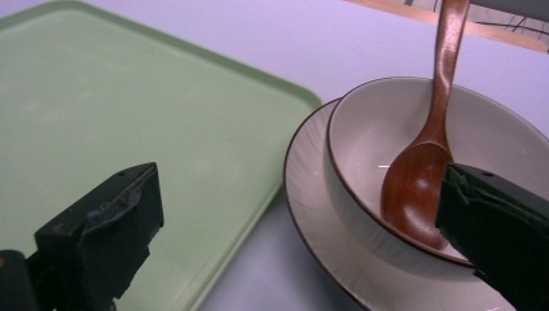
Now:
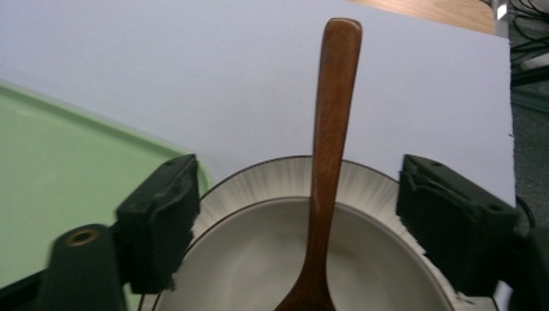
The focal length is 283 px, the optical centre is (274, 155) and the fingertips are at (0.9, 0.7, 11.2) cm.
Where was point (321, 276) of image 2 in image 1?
[442, 125]
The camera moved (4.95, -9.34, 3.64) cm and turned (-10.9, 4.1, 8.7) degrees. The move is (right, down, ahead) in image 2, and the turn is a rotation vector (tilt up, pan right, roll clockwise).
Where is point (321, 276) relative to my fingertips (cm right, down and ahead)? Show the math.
Match in image 1: (442, 125)
Lens distortion: small
Without the rotation = (442, 125) rotated by (10.9, -4.1, -8.7) degrees = (412, 47)
Shift in y = 47 - 276 = -229 px
Pixels from centre = 47 - 155 = -108 px
Depth = (focal length * move down - pixels from centre * move ahead) / shift = (283 * (-9.34) - (-108) * 3.64) / (-229) = (-2643.22 - (-393.12)) / (-229) = -2250.1 / (-229) = 9.8 cm
Right of the camera = (x - centre x) * depth / focal length = (321 - 274) * 9.8 / 283 = 1.6 cm
Down from the camera = (y - centre y) * depth / focal length = (276 - 155) * 9.8 / 283 = 4.2 cm
Offset = (right, down, depth) - fingertips = (1.6, 4.2, 9.8) - (0.9, 0.7, 11.2) = (0.7, 3.5, -1.4) cm
Between the fingers? no
